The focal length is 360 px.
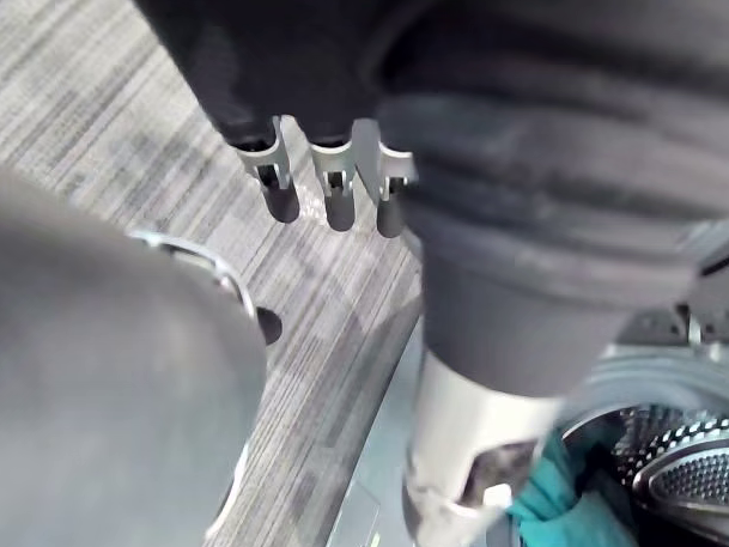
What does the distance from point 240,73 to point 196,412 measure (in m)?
0.131

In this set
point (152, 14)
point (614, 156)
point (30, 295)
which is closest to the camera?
point (614, 156)

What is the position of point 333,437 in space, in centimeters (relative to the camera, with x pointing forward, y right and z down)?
(62.3, -5.4, 28.7)

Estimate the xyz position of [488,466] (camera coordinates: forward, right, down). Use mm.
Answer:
(79, 28, 43)

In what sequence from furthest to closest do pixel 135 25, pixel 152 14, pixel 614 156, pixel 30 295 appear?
pixel 135 25 > pixel 30 295 > pixel 152 14 > pixel 614 156

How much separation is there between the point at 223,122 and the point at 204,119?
0.564 m

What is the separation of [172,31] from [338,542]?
68.2 centimetres

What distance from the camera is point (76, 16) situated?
0.506 metres

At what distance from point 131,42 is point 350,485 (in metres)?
0.760

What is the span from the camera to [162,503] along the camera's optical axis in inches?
5.09

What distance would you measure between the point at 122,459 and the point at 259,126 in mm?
122

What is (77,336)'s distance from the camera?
0.364 feet

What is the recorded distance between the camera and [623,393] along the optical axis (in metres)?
0.382

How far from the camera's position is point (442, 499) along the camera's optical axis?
0.120m

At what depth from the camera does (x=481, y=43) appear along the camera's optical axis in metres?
0.048

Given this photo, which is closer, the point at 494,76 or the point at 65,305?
the point at 494,76

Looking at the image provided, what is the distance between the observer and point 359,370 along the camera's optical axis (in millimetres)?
658

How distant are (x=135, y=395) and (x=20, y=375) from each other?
0.034m

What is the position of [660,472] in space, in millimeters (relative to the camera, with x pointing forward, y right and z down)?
(435, 370, 249)

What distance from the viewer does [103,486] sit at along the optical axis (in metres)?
0.109

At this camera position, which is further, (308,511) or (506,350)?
(308,511)

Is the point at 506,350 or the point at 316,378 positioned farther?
the point at 316,378

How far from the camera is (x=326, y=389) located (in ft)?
2.051
